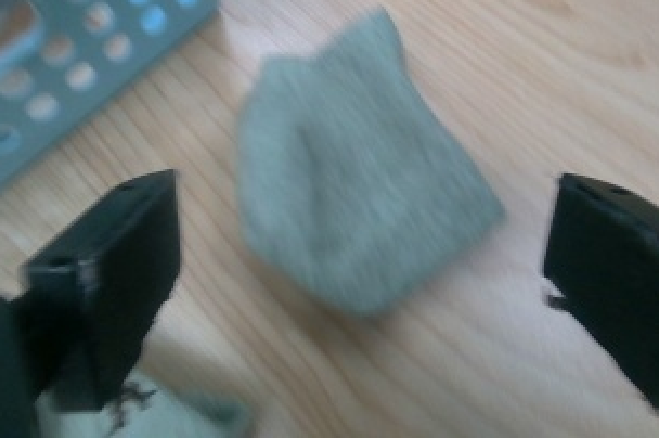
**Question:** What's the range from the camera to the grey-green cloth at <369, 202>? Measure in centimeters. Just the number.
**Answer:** 14.8

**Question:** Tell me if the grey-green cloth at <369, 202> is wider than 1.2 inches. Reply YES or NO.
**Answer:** YES

